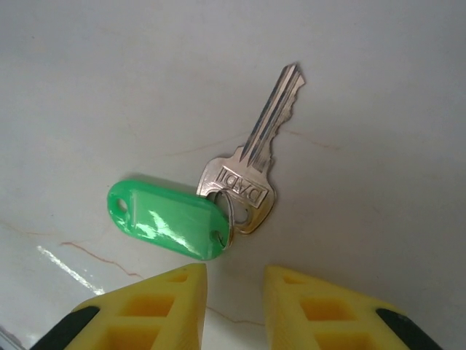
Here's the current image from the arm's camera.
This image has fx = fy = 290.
is the silver key close enough for the fingertips if they can only reach 10 mm?
no
Answer left or right: which side of the hand is the bright green tag on in the photo?
left
